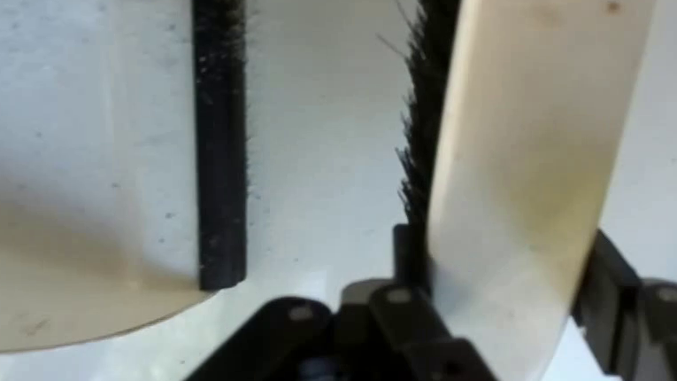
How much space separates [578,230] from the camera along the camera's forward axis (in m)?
0.138

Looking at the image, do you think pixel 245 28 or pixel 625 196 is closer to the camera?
pixel 245 28

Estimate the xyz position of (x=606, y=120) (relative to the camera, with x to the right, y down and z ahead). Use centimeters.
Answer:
(5.4, -1.4, 12.8)

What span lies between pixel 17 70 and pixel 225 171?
0.076 meters

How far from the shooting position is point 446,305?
14.5 centimetres

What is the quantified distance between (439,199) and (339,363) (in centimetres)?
4.1

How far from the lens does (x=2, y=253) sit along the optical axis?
9.56 inches

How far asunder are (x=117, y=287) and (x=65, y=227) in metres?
0.029

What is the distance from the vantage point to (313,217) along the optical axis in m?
0.257

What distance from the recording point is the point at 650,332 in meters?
0.109

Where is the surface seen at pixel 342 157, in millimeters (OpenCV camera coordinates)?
(2, -13, 248)

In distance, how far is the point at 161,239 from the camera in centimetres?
24.9

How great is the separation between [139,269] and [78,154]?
0.048 metres

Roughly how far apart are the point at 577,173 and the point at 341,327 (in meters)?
0.058

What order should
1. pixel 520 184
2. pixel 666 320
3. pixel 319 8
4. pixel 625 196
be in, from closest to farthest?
1. pixel 666 320
2. pixel 520 184
3. pixel 319 8
4. pixel 625 196

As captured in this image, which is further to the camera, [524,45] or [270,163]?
[270,163]

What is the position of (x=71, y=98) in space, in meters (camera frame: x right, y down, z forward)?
(-0.092, -0.032, 0.229)

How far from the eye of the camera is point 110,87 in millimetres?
228

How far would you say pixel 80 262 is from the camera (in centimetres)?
24.8

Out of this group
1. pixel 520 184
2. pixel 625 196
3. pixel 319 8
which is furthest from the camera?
pixel 625 196

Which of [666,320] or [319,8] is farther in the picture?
[319,8]

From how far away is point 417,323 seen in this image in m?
0.116
